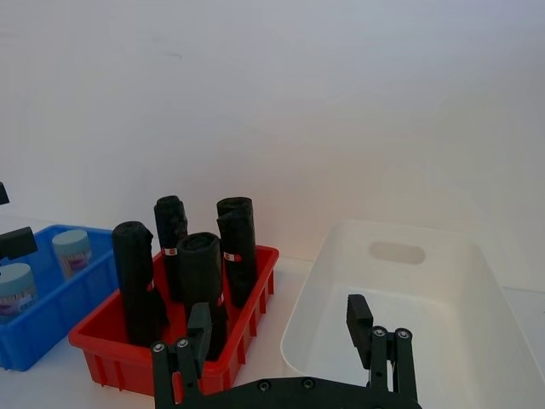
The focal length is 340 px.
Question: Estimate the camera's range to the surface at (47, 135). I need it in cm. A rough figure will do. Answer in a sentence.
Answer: The z-distance from the camera to the surface at (47, 135) is 68 centimetres.

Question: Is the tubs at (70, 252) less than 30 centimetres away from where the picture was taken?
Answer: No.

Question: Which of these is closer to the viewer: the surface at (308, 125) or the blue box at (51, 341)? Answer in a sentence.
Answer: Between the surface at (308, 125) and the blue box at (51, 341), the one more in the foreground is the blue box at (51, 341).

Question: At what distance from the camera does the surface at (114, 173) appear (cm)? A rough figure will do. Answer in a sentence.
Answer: From the viewpoint of this photo, the surface at (114, 173) is 67 centimetres away.

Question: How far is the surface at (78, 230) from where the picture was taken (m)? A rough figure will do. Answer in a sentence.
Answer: From where the picture was taken, the surface at (78, 230) is about 0.54 metres away.

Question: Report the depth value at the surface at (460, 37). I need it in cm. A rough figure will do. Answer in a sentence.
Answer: The z-distance from the camera to the surface at (460, 37) is 43 centimetres.

